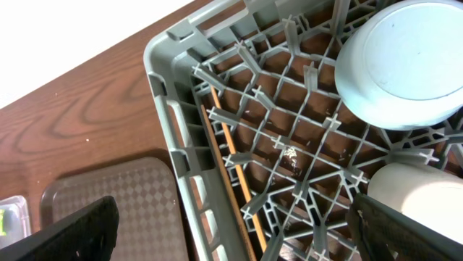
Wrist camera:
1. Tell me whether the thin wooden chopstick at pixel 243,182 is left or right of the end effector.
I'm going with right.
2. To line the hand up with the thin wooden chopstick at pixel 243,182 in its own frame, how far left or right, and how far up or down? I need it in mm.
The gripper should go 17 millimeters right and 115 millimeters down.
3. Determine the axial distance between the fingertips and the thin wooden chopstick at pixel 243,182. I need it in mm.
I'd say 174 millimeters.
